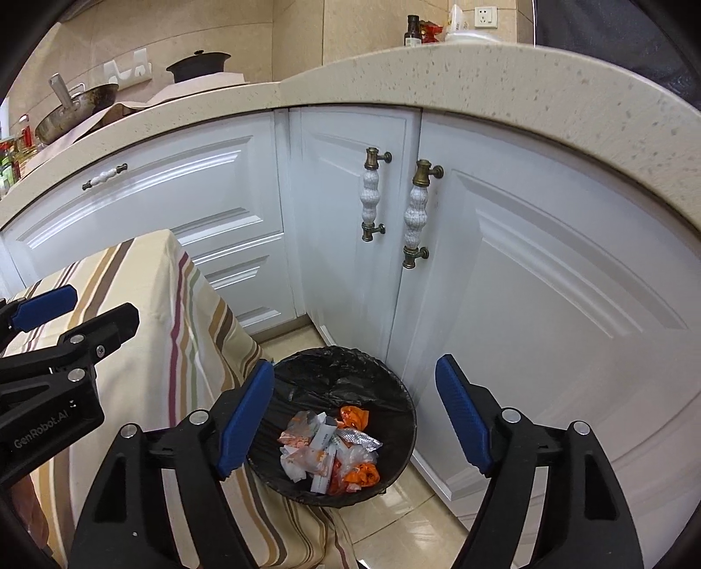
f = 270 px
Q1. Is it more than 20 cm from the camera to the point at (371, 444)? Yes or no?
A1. yes

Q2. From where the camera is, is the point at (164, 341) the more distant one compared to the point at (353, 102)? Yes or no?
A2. no

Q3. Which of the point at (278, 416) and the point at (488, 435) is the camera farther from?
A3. In this photo, of the point at (278, 416) and the point at (488, 435), the more distant one is the point at (278, 416).

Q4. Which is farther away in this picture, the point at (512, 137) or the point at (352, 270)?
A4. Of the pair the point at (512, 137) and the point at (352, 270), the one farther out is the point at (352, 270).

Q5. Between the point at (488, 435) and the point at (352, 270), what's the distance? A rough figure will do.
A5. Going straight from the point at (488, 435) to the point at (352, 270) covers 41 cm.

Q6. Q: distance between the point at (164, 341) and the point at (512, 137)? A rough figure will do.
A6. The direct distance between the point at (164, 341) and the point at (512, 137) works out to 36 cm.

